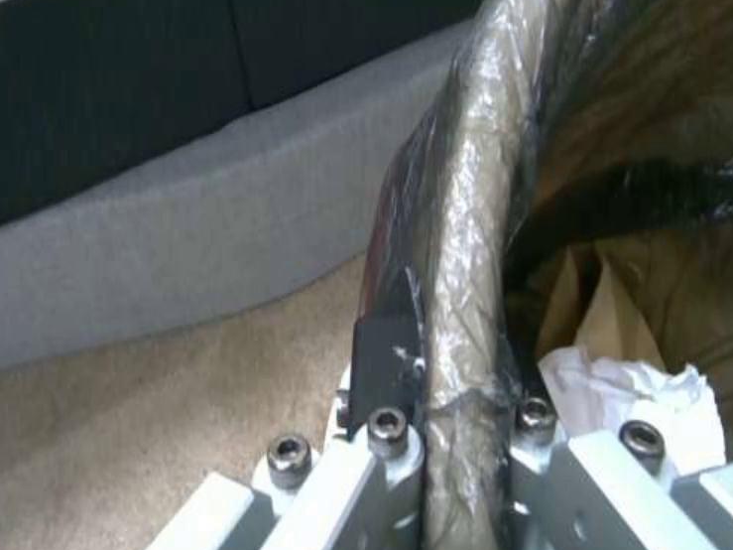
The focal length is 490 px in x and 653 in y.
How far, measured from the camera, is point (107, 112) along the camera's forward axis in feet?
1.25

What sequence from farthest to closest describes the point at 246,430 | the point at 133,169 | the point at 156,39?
the point at 246,430
the point at 133,169
the point at 156,39

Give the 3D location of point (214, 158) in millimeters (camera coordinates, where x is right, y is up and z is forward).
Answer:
(-138, 79, 442)

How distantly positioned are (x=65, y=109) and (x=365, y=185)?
0.942ft

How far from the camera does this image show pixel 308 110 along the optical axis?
468 millimetres

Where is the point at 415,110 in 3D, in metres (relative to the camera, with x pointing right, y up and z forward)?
(0.052, 0.132, 0.524)

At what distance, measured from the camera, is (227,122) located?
1.460ft

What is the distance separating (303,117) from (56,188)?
216 mm

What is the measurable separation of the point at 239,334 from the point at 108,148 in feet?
0.69

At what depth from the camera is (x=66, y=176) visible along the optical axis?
39.3 cm

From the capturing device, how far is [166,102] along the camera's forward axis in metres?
0.40

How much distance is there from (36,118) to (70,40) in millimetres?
55

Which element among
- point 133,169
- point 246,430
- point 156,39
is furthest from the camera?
point 246,430

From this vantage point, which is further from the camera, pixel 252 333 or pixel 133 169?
pixel 252 333

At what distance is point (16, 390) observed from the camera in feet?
1.67

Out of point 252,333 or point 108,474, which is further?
point 252,333

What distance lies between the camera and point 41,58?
0.33 metres

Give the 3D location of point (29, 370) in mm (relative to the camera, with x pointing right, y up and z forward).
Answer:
(-371, -79, 520)

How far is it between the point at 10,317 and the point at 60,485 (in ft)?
0.44

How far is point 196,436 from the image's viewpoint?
49.0 centimetres

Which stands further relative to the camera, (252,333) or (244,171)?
(252,333)

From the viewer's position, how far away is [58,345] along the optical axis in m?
0.51

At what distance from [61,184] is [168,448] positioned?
8.42 inches
